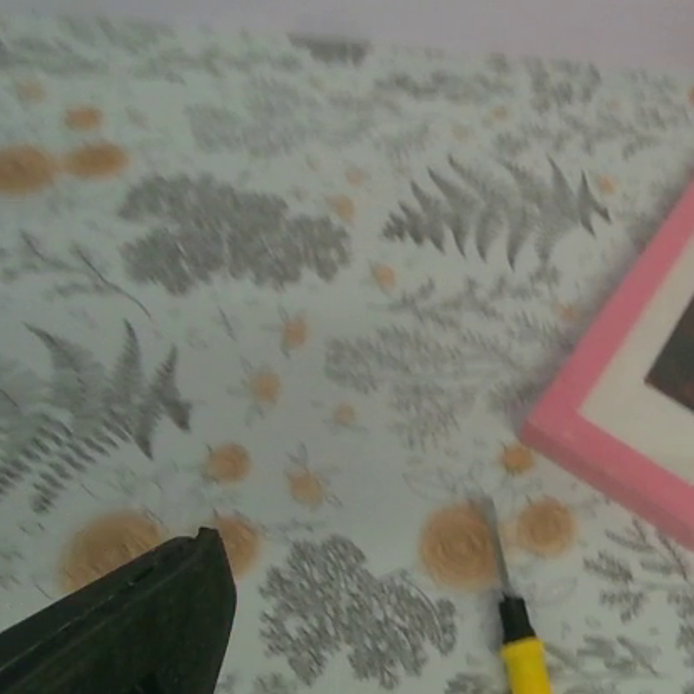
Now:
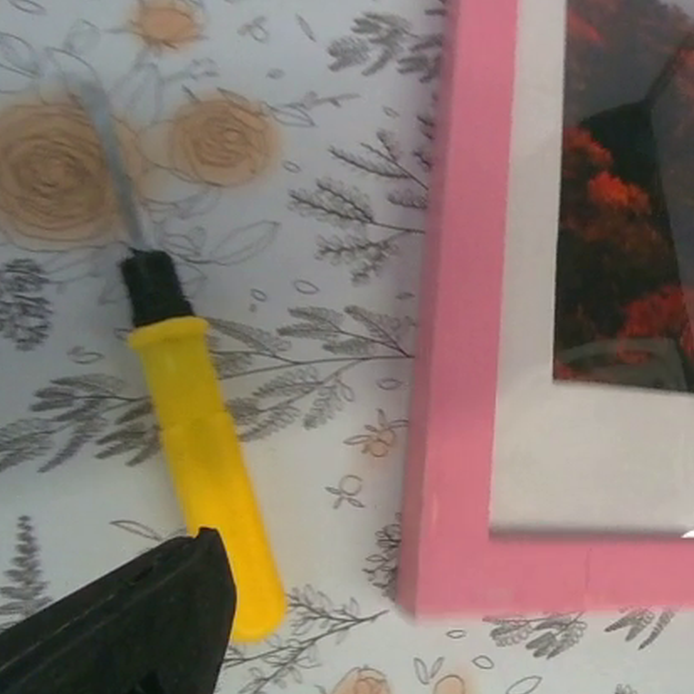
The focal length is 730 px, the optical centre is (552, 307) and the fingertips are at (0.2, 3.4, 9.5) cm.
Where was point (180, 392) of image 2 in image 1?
[528, 689]
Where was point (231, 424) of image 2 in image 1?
out of view
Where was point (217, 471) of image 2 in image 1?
out of view
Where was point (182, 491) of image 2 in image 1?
out of view
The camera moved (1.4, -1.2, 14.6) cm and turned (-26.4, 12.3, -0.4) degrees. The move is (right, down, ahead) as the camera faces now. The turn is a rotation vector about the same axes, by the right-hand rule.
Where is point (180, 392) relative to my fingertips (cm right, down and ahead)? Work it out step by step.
Same point in image 1: (528, 689)
Lens distortion: small
With the camera's turn undone = (528, 689) rotated by (26.4, -12.3, 0.4) degrees = (376, 326)
Shift in x = 376 − 180 = 196 px
Pixels from centre = 376 − 552 = -176 px
Depth = (focal length × move right − pixels from centre × move ahead) / shift = (730 × 1.4 − (-176) × 14.6) / 196 = (1022 − (-2569.6)) / 196 = 3591.6 / 196 = 18.3 cm
Right of the camera = (x − centre x) × depth / focal length = (180 − 552) × 18.3 / 730 = -9.3 cm
Down from the camera = (y − centre y) × depth / focal length = (392 − 307) × 18.3 / 730 = 2.1 cm
From the fingertips = (right, down, depth) − fingertips = (-9.3, 2.1, 18.3) − (0.2, 3.4, 9.5) = (-9.5, -1.3, 8.8) cm
Between the fingers? no
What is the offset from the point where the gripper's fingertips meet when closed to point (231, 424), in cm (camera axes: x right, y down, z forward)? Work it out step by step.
Same point in image 1: out of view, so can't triangulate
Depth ≈ 18.3 cm
Right of the camera = (x − centre x) × depth / focal length = (231 − 552) × 18.3 / 730 = -8.0 cm
Down from the camera = (y − centre y) × depth / focal length = (424 − 307) × 18.3 / 730 = 2.9 cm
From the fingertips = (right, down, depth) − fingertips = (-8.0, 2.9, 18.3) − (0.2, 3.4, 9.5) = (-8.2, -0.5, 8.8) cm
Between the fingers? no
